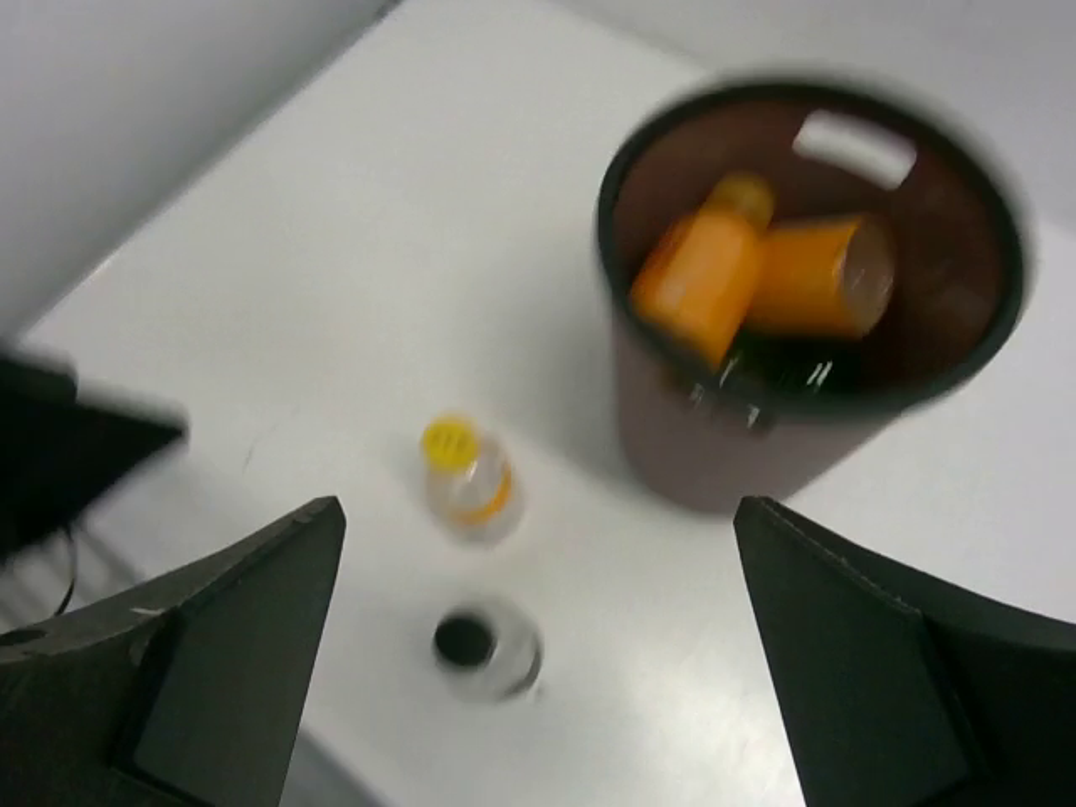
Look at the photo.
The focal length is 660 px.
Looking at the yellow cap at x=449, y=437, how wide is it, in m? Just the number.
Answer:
0.031
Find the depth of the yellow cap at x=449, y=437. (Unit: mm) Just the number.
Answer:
372
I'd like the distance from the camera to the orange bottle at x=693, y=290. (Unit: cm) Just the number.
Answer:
35.1
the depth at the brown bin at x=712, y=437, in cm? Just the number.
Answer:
32.9
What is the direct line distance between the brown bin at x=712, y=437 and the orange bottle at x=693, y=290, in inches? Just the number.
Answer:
3.2
